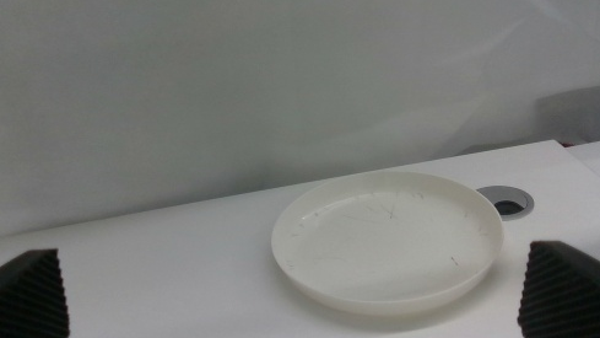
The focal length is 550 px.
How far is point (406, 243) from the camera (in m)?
0.448
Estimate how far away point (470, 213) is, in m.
0.463
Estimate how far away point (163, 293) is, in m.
0.452
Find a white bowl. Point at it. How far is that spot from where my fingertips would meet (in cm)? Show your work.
Where the fingertips would meet: at (300, 290), depth ≈ 11.9 cm
White bowl: at (388, 237), depth ≈ 45.9 cm
Forward = object depth - fingertip depth = 45.9 - 11.9 = 34.0 cm
Right of the fingertips ≈ 9.3 cm
Down from the fingertips ≈ 4.8 cm
Total distance = √(forward² + right² + down²) = √(34.0² + 9.3² + 4.8²) = 35.6 cm
